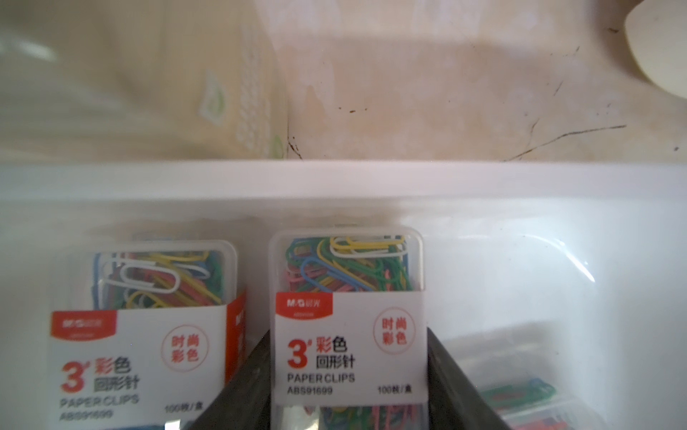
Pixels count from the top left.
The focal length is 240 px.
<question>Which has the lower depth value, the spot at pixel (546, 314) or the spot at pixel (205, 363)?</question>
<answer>spot at pixel (205, 363)</answer>
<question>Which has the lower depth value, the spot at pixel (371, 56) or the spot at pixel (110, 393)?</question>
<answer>spot at pixel (110, 393)</answer>
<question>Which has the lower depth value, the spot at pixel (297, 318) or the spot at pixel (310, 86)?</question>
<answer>spot at pixel (297, 318)</answer>
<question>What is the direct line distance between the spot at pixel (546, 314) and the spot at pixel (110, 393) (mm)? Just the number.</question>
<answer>153</answer>
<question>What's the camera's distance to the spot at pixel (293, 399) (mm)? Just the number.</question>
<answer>68</answer>
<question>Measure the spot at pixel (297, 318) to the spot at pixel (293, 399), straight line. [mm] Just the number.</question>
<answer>21</answer>
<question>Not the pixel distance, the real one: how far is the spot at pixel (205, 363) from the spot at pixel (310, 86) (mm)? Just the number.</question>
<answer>97</answer>
